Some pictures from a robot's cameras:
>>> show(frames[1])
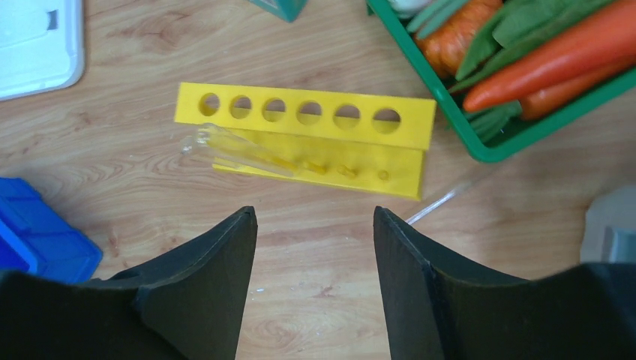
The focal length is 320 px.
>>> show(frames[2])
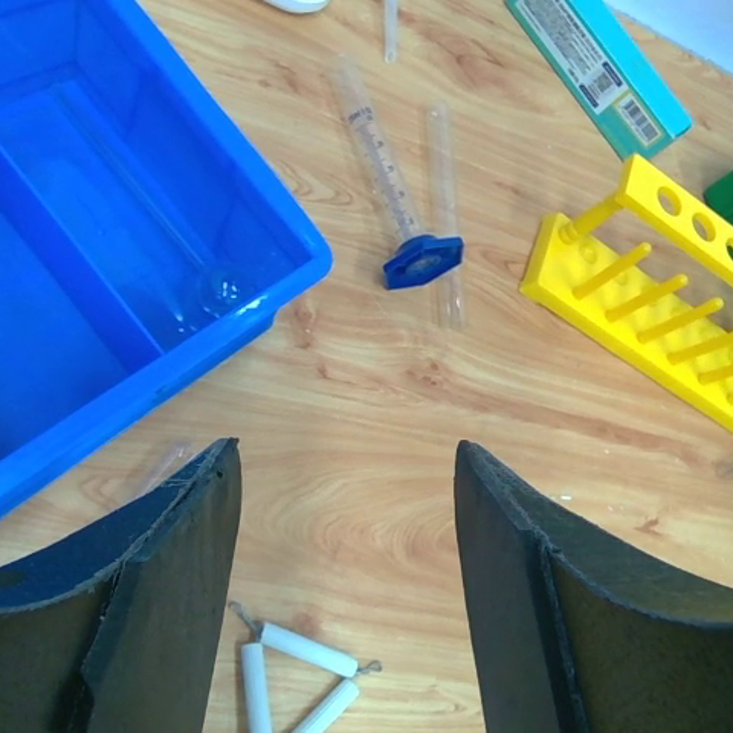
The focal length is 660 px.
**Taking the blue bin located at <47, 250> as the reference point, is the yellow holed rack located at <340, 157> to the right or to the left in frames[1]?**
right

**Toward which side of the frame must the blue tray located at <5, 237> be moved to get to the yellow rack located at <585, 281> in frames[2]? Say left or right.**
right

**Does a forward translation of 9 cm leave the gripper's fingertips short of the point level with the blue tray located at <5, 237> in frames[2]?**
Yes.

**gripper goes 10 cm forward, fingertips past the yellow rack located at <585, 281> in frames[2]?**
No.

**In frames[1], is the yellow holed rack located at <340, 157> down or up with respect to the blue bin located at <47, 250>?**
up

